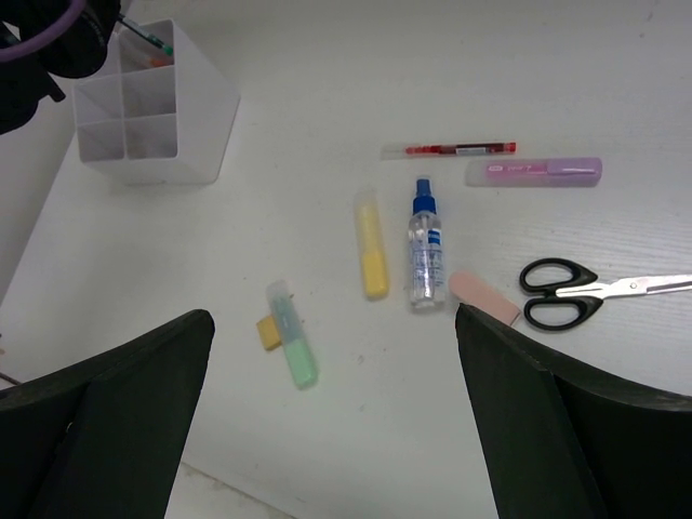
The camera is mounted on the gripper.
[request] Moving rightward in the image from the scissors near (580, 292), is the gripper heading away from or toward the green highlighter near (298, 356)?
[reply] away from
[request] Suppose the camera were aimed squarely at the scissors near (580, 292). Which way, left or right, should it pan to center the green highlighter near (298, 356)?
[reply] left
